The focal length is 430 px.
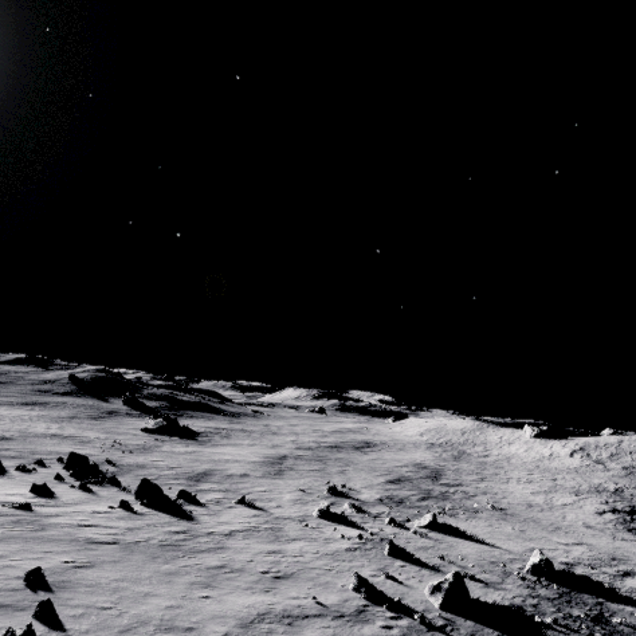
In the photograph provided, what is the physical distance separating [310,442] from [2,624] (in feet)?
210

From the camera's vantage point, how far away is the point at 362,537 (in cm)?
2209

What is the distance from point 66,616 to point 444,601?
40.1ft

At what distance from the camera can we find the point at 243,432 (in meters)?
73.9

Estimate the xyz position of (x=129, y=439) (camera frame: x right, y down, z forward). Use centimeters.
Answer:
(-2338, 1543, 5123)

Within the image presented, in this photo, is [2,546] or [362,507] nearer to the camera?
[2,546]

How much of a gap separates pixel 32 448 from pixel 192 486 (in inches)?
693

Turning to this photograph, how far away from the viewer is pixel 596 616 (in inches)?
635

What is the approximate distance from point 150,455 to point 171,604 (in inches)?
1314

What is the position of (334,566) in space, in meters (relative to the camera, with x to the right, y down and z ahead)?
(0.67, 10.48, 17.08)

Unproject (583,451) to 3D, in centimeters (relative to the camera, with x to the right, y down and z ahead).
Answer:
(4222, 2198, 6851)

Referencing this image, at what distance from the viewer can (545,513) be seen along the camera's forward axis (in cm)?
3554

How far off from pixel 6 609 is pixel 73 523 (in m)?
9.06

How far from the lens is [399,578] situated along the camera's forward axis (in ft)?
55.4

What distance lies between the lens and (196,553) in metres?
15.9

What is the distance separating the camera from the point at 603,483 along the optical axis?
50930mm

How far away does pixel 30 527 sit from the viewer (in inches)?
617

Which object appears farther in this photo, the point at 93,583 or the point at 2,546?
the point at 2,546

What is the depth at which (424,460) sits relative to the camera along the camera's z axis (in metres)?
60.6

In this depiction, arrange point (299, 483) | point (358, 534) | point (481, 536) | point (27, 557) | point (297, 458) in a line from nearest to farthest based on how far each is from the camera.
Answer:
point (27, 557) → point (358, 534) → point (481, 536) → point (299, 483) → point (297, 458)

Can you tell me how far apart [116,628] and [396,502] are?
26931 mm

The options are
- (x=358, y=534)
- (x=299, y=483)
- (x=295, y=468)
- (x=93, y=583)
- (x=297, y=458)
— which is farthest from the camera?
(x=297, y=458)

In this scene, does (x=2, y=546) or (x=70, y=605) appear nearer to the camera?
(x=70, y=605)
